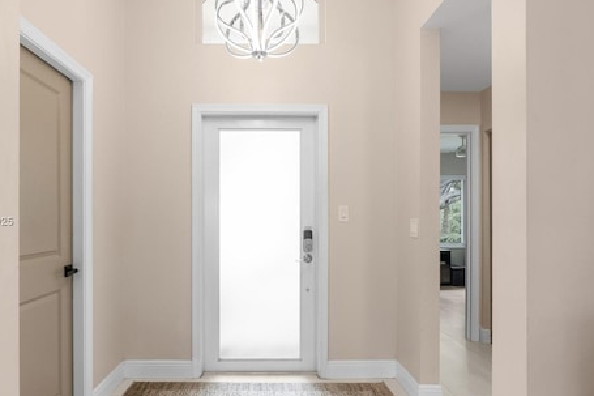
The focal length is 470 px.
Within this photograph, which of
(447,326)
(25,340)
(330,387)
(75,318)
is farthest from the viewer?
(447,326)

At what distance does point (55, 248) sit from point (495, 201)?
7.08 ft

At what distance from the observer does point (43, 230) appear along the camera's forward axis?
7.55 feet

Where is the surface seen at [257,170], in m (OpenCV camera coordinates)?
(-0.31, -0.21, 3.60)

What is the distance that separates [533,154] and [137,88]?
275cm

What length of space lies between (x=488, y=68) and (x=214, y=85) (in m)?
2.44

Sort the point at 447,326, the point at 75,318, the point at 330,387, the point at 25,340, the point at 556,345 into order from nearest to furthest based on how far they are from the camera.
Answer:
the point at 556,345 → the point at 25,340 → the point at 75,318 → the point at 330,387 → the point at 447,326

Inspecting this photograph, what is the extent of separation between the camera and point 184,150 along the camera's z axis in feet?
11.3

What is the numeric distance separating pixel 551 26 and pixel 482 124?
3.52 meters

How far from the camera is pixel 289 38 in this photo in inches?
141

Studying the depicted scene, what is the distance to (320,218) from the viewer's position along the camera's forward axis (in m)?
3.51

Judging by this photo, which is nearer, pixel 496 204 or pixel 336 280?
pixel 496 204

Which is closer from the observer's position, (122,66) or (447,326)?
(122,66)

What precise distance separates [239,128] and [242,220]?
0.70 meters

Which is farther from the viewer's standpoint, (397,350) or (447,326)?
(447,326)

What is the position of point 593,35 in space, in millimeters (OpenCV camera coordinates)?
(1004, -548, 1699)

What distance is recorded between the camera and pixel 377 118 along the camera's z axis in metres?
3.57

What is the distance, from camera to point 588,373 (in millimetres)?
1642

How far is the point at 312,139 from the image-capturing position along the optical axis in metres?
3.63

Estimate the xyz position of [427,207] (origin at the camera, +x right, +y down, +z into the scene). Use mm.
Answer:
(837, 63, 3085)

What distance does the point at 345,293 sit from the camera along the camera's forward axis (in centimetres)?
350

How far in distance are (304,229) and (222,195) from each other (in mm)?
687

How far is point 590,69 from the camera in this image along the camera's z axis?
1693 millimetres
